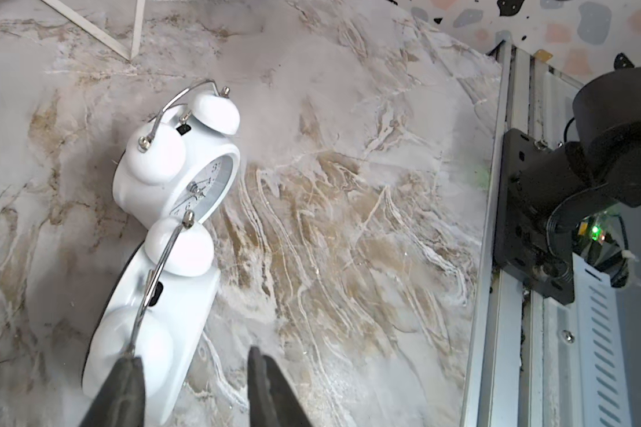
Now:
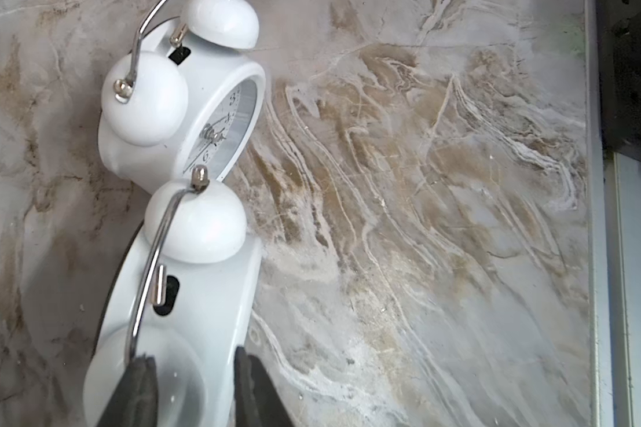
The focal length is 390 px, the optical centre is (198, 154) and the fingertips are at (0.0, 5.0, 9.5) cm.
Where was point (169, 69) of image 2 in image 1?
[175, 137]
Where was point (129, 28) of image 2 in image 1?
[145, 101]
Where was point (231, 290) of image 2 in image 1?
[199, 301]
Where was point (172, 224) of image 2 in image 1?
[174, 244]
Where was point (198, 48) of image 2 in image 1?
[196, 127]
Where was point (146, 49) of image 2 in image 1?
[163, 120]
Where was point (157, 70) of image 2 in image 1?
[168, 135]
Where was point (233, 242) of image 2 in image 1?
[205, 264]
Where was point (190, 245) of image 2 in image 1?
[176, 262]
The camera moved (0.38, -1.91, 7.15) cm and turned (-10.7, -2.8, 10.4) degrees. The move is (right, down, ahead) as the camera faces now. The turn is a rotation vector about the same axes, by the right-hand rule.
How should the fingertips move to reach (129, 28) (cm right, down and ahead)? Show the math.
Same point in image 1: (145, 101)
Lens distortion: small, but non-square pixels can throw off triangulation
Depth ≈ 28.2 cm
Right of the camera ≈ -5.0 cm
Down from the camera ≈ -8.6 cm
Offset = (right, down, depth) − fingertips = (-5.0, -8.6, 28.2) − (0.0, 5.0, 9.5) = (-5.0, -13.6, 18.7) cm
If I closed now, would that point be between the fingertips? no
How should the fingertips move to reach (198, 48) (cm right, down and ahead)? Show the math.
Same point in image 1: (196, 127)
Lens distortion: small
With the camera's turn undone = (196, 127) rotated by (10.7, 2.8, -10.4) degrees = (204, 51)
Parallax in x = 204 − 198 = 6 px, too small to triangulate
Depth ≈ 16.6 cm
Right of the camera ≈ 0.0 cm
Down from the camera ≈ -4.3 cm
Offset = (right, down, depth) − fingertips = (0.0, -4.3, 16.6) − (0.0, 5.0, 9.5) = (0.0, -9.3, 7.1) cm
If I closed now, would that point be between the fingertips? no
